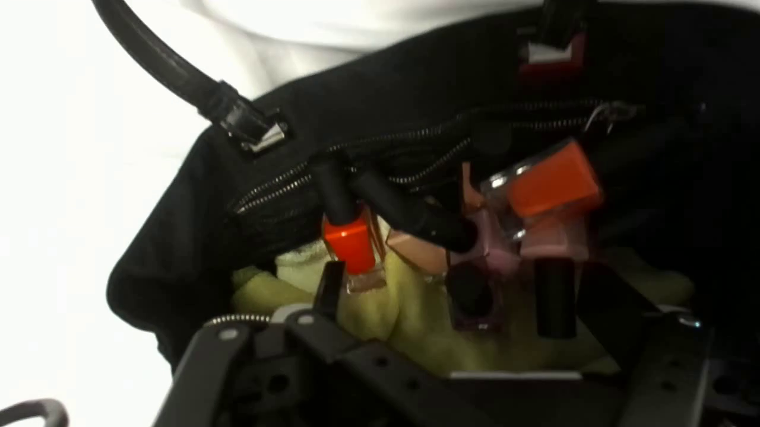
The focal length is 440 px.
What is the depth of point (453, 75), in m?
0.185
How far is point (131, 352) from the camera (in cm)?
38.6
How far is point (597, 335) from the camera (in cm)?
14.7
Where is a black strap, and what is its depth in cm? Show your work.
Location: (220, 104)
Edges: (165, 87), (186, 60)
Size in the image = √((186 - 165)² + (87 - 60)²) = 34 px
Actual size ≈ 1.3 cm
Depth = focal length × actual size / size in the image = 440 × 1.3 / 34 = 16.8 cm
